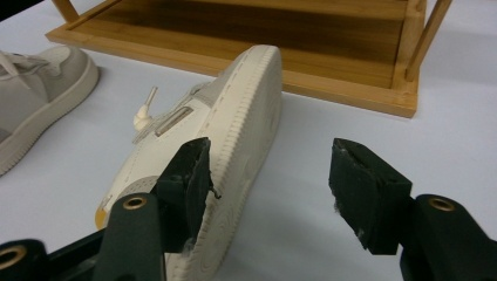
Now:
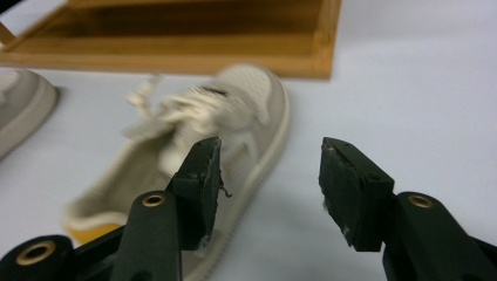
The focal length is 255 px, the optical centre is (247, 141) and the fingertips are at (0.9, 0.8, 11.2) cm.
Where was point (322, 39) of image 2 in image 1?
[407, 74]
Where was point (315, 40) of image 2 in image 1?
[398, 73]
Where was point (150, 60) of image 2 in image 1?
[217, 62]
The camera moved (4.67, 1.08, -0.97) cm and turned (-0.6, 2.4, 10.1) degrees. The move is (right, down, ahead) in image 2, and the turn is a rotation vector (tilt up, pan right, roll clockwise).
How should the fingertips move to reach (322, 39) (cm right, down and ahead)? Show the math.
Same point in image 1: (407, 74)
Lens distortion: small
With the camera's turn undone = (407, 74) rotated by (0.6, -2.4, -10.1) degrees = (379, 47)
Shift in x = 379 - 322 = 57 px
Pixels from centre = 379 - 247 = 132 px
Depth = (focal length · move right - pixels from centre · move ahead) / shift = (255 · 4.67 - 132 · (-0.97)) / 57 = (1190.85 - (-128.04)) / 57 = 1318.89 / 57 = 23.1 cm
Right of the camera = (x - centre x) · depth / focal length = (322 - 247) · 23.1 / 255 = 6.8 cm
Down from the camera = (y - centre y) · depth / focal length = (39 - 141) · 23.1 / 255 = -9.2 cm
From the fingertips = (right, down, depth) - fingertips = (6.8, -9.2, 23.1) - (0.9, 0.8, 11.2) = (5.9, -10.0, 11.9) cm
Is that point where the fingertips would close? no
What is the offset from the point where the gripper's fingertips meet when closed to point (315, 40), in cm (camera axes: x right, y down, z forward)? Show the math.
Same point in image 1: (398, 73)
Lens distortion: small
With the camera's turn undone = (398, 73) rotated by (0.6, -2.4, -10.1) degrees = (370, 48)
Shift in x = 370 - 315 = 55 px
Pixels from centre = 370 - 247 = 123 px
Depth = (focal length · move right - pixels from centre · move ahead) / shift = (255 · 4.67 - 123 · (-0.97)) / 55 = (1190.85 - (-119.31)) / 55 = 1310.16 / 55 = 23.8 cm
Right of the camera = (x - centre x) · depth / focal length = (315 - 247) · 23.8 / 255 = 6.3 cm
Down from the camera = (y - centre y) · depth / focal length = (40 - 141) · 23.8 / 255 = -9.4 cm
From the fingertips = (right, down, depth) - fingertips = (6.3, -9.4, 23.8) - (0.9, 0.8, 11.2) = (5.4, -10.2, 12.6) cm
Is that point where the fingertips would close? no
